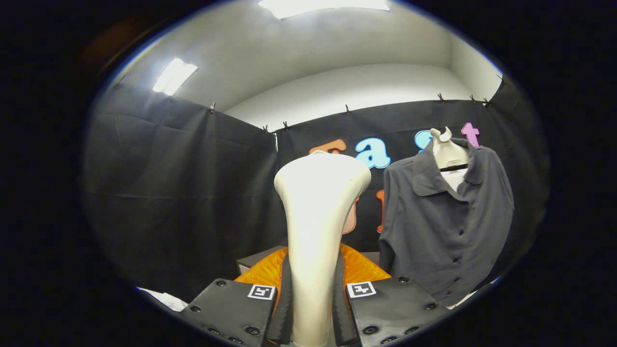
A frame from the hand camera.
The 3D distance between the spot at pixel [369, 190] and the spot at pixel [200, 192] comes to 1039 millimetres.
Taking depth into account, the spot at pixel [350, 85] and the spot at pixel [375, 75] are 426 millimetres apart.
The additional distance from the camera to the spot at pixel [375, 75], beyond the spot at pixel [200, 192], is 881 millimetres.
